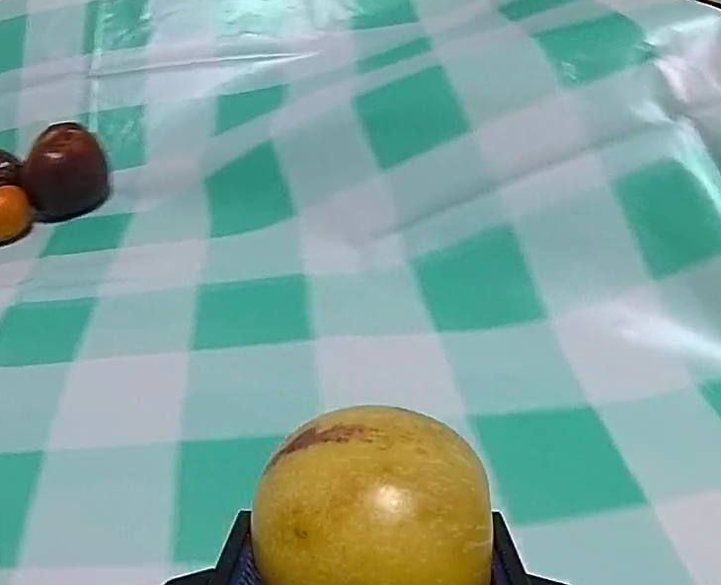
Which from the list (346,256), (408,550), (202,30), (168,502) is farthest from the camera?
(202,30)

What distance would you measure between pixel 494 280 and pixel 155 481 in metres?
0.189

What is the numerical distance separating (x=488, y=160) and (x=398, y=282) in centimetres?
8.2

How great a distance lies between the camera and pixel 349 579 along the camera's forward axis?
0.083 meters

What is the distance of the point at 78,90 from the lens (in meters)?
0.445

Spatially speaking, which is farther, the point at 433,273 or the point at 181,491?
the point at 433,273

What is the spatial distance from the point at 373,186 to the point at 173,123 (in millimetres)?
201

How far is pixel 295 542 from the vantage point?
8.7 centimetres

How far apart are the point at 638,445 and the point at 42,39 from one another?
1.730 feet

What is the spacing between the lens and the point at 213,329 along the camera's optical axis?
0.924 feet

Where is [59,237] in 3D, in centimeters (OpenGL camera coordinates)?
(-20.1, 4.2, -37.3)

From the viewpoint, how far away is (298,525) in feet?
0.290

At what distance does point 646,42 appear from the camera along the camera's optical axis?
0.292 metres

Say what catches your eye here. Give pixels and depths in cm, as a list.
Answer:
- round yellow fruit (372, 538): 8.5 cm
- dark red apple (66, 171): 37.7 cm
- checked tablecloth (464, 240): 31.6 cm

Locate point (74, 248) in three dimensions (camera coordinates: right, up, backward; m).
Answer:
(-0.181, 0.033, -0.357)

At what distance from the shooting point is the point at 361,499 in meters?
0.088

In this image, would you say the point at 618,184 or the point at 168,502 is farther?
the point at 618,184

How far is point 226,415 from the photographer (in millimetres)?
233
